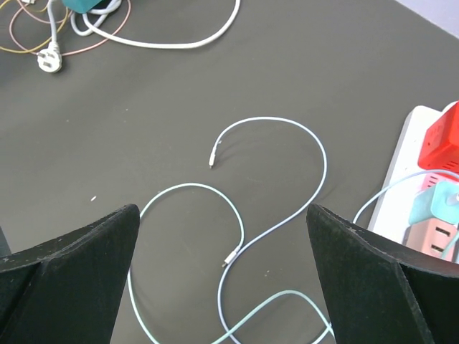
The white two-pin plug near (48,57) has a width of 3.6 centimeters.
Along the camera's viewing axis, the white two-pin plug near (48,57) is 44.3 centimeters out.
